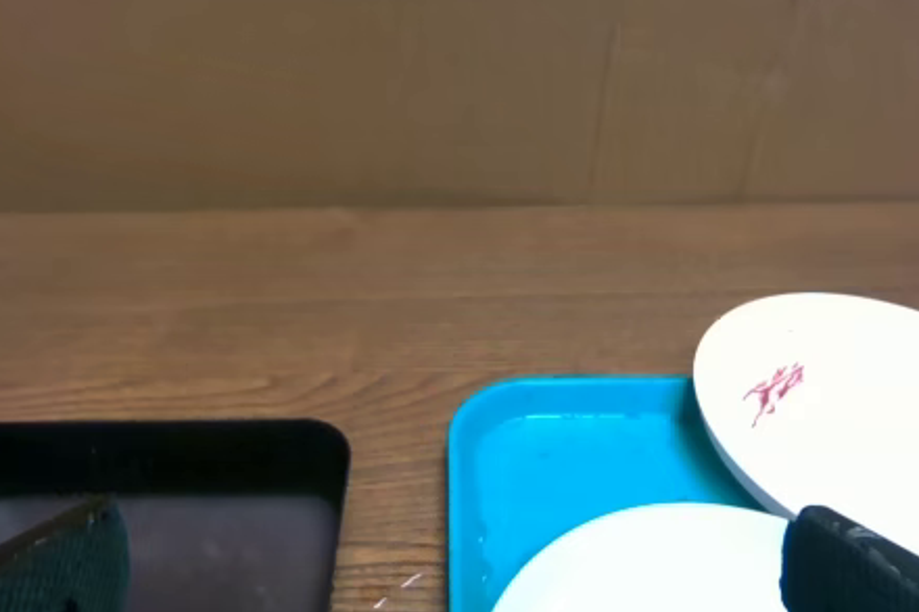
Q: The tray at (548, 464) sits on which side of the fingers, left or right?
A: Right.
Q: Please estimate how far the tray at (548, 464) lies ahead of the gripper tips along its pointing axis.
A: 0.192 m.
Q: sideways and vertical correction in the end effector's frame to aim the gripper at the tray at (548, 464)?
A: Right: 0.046 m and down: 0.149 m.
